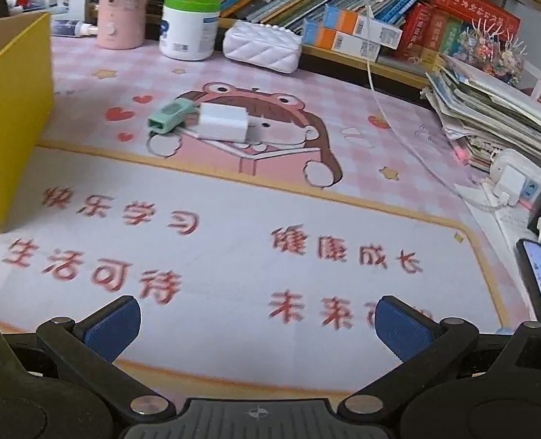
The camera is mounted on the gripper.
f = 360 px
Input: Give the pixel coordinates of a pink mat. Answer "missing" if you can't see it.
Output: [220, 259]
